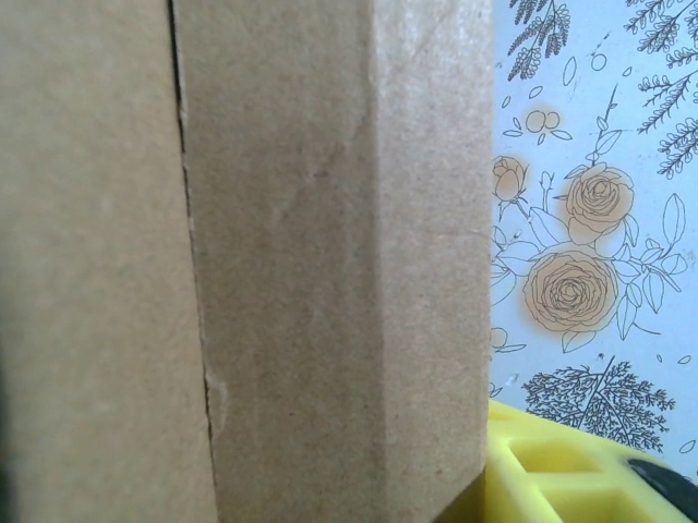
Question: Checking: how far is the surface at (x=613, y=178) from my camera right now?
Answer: 176 mm

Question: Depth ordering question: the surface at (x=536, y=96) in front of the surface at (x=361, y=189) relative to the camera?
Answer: Nope

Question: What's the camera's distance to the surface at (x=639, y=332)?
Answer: 183 mm

